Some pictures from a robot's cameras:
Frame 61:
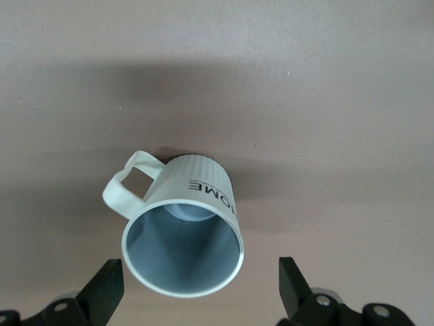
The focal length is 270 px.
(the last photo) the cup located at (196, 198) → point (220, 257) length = 67 millimeters
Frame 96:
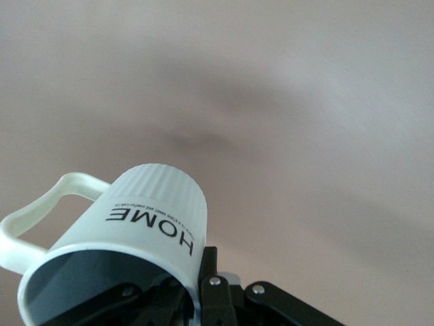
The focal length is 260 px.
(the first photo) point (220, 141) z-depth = 250 millimeters
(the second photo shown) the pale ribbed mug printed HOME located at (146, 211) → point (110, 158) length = 388 millimeters
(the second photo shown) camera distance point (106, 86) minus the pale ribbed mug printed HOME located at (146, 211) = 313 millimeters
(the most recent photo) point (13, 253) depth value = 124 millimeters
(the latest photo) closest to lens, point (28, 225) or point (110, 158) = point (28, 225)
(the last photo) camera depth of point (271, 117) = 381 millimeters
